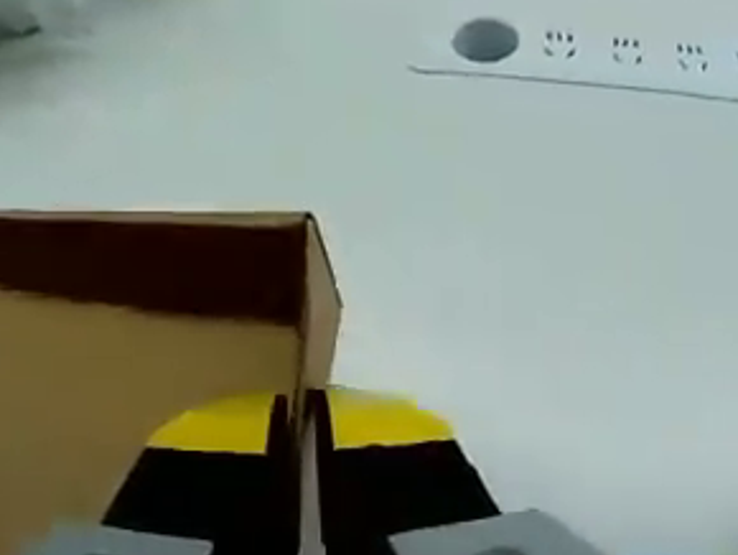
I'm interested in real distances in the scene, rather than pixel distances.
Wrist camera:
So how far is the point at (260, 439) from the point at (237, 227)?
Answer: 0.063 meters
Which is more close to camera, the point at (436, 260) or the point at (556, 52)?
Answer: the point at (436, 260)
Estimate the distance between the camera and the point at (260, 439).
Answer: 0.095 meters
Of the point at (533, 383) and the point at (237, 227), which has the smaller depth?
Answer: the point at (237, 227)
Check whether the distance from the camera to the point at (271, 108) exceeds 0.6 meters. Reply YES or NO.
Answer: NO
Work out how far the point at (123, 428) is from the camera's viewpoint.
Answer: 0.151 meters
If you measured straight from the point at (556, 52) to the point at (533, 383) with a ruler, what would you get?
Answer: 0.200 meters
